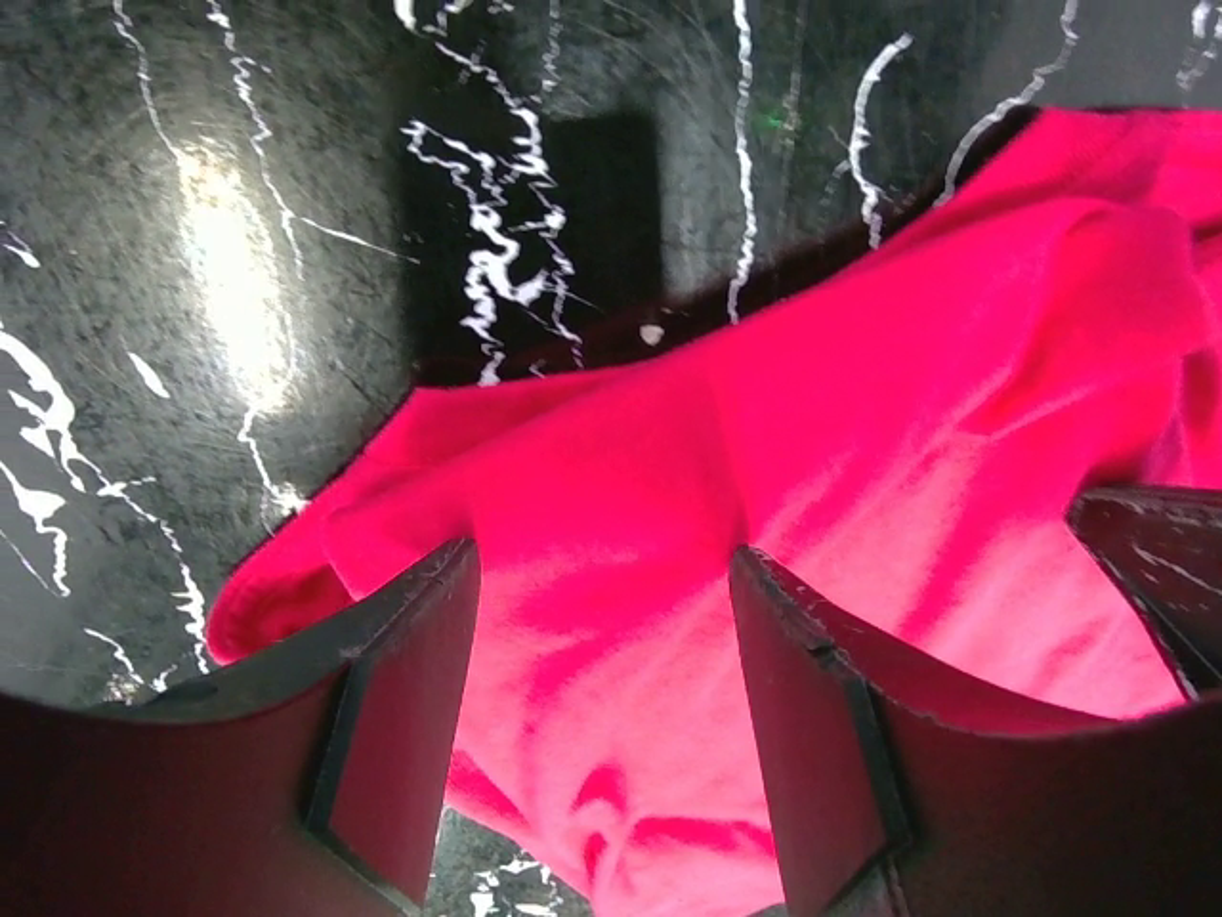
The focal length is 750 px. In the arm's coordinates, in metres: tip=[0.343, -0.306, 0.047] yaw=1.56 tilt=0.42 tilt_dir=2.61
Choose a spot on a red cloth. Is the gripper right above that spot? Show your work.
Red cloth: pixel (764, 459)
Spot straight below the gripper: (602, 556)
Offset right in the picture ≈ 0.034 m
Offset up in the picture ≈ 0.018 m
Picture right, in the arm's axes = (cos(yaw), sin(yaw)) = (cos(1.56), sin(1.56)) = (0.011, 1.000)
Picture up, in the arm's axes = (-sin(yaw), cos(yaw)) = (-1.000, 0.011)
Move = offset right × picture right + offset up × picture up = 0.034 × (0.011, 1.000) + 0.018 × (-1.000, 0.011) = (-0.018, 0.034) m
Target = tip + move = (0.343, -0.306) + (-0.018, 0.034) = (0.325, -0.272) m
Distance to move = √((-0.018)² + 0.034²) = 0.038 m
Lined up (within 0.02 m)? 0.038 ≥ 0.02, so no
